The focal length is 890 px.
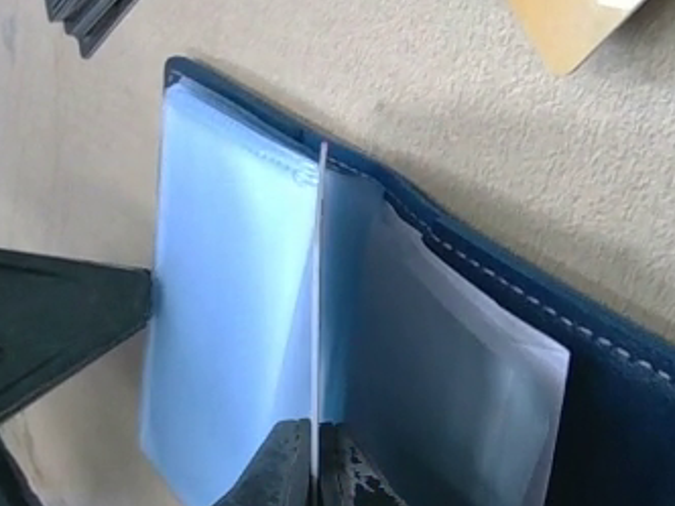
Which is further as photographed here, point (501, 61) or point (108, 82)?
point (108, 82)

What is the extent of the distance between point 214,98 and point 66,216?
0.119 metres

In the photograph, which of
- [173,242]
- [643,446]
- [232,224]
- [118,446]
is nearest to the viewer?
[643,446]

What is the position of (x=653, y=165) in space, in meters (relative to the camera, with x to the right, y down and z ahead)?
(0.041, -0.011, 0.115)

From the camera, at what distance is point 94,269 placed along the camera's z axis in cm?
20.3

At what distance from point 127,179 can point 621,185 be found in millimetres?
161

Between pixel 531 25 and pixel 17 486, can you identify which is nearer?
pixel 531 25

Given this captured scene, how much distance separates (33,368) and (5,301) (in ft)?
0.054

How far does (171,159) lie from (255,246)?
1.57 inches

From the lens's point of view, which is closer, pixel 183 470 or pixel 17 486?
pixel 183 470

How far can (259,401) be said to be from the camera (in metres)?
0.179

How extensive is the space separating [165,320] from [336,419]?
0.068 meters

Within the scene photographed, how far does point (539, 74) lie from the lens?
0.129 meters

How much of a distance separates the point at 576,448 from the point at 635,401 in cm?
1.3

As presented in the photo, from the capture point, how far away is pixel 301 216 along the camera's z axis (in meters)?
0.160

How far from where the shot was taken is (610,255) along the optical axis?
12.2cm

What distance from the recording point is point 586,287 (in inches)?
4.94

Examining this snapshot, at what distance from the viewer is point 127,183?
248mm

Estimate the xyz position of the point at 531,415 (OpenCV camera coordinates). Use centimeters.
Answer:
(2.8, 2.3, 12.6)

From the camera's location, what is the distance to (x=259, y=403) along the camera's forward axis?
179 mm

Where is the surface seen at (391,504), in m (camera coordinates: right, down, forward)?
(0.006, 0.029, 0.101)

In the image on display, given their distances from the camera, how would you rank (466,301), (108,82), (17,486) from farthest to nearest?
(17,486)
(108,82)
(466,301)

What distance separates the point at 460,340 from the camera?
138mm
